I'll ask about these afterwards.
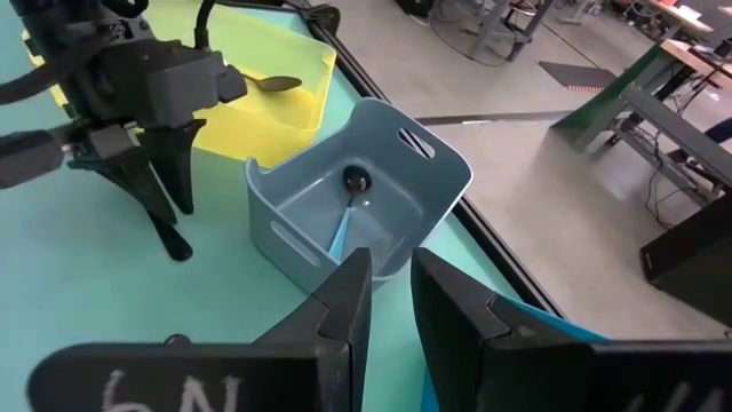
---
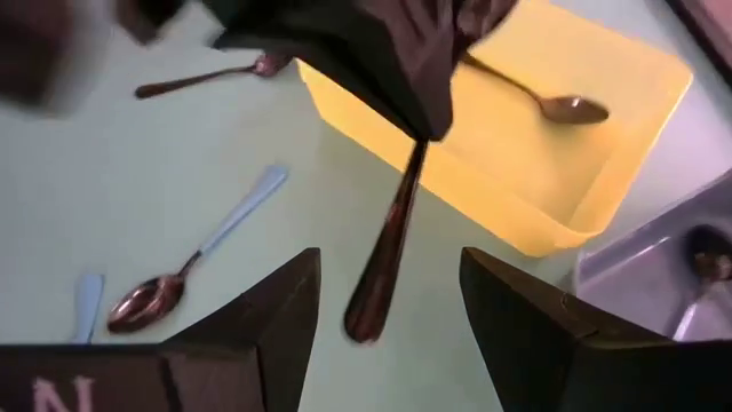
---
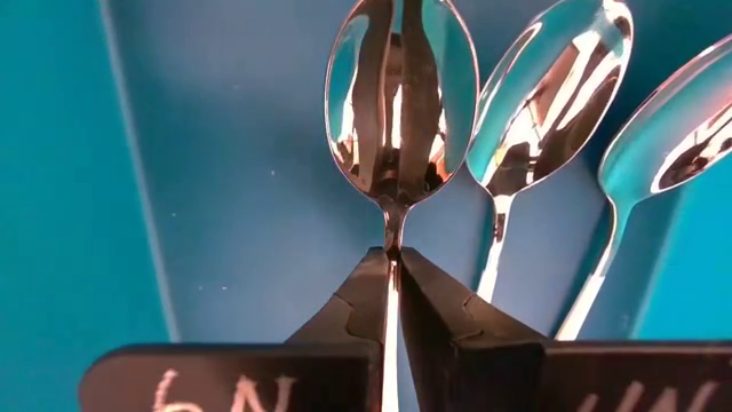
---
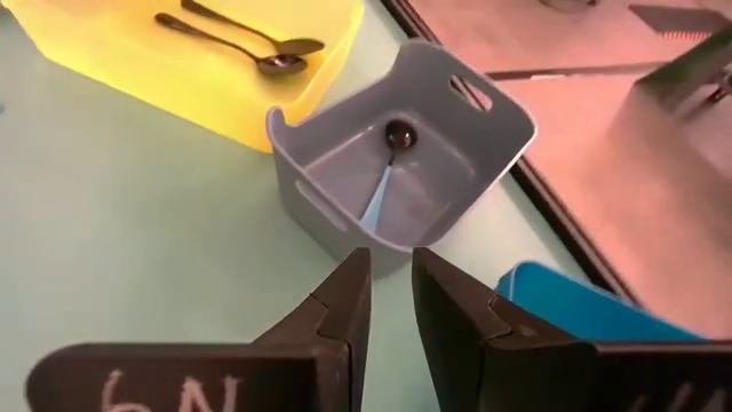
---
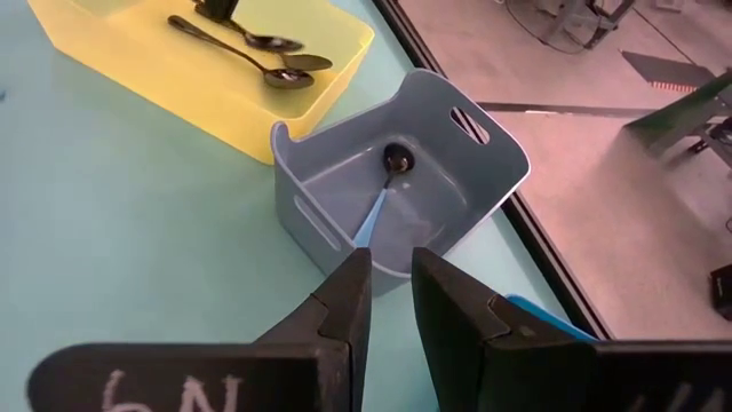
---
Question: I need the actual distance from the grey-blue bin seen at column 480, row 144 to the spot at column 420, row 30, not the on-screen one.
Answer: 86.2 in

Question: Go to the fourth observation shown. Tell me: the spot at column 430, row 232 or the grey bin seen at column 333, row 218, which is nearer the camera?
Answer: the grey bin seen at column 333, row 218

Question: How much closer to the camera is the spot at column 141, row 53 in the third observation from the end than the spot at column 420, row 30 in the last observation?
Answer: 86.0 in

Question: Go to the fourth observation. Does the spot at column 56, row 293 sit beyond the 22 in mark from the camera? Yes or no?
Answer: no

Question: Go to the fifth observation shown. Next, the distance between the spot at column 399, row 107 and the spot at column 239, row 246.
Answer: 7.9 in

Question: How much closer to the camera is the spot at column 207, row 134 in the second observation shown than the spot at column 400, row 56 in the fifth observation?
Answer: 6.6 in

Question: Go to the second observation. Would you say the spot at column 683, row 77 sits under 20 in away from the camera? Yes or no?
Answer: yes

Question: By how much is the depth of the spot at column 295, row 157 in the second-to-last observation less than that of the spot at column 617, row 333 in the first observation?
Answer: 51.8 in

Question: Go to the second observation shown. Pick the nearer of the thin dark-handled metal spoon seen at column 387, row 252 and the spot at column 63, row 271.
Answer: the thin dark-handled metal spoon seen at column 387, row 252

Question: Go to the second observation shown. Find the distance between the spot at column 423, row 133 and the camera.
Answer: 5.0 in

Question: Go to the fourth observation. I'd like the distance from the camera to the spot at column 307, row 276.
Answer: 10.8 in

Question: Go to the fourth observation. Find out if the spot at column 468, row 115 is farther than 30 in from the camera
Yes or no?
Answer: no

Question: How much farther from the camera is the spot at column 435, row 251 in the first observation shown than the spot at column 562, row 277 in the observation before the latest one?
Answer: 5.6 in

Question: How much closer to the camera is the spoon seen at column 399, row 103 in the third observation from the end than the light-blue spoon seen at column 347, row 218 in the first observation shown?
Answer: 11.3 in

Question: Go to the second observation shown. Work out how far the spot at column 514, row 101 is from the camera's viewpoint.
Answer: 13.5 in

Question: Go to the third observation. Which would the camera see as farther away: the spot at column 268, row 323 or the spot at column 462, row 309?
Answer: the spot at column 268, row 323

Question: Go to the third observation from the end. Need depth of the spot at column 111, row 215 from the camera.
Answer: 4.7 in

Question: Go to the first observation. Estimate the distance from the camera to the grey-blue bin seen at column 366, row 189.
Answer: 16.1 in

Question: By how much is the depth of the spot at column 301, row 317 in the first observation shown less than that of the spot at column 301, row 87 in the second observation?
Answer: 11.4 in

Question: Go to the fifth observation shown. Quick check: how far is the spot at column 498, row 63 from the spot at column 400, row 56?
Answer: 84.5 in

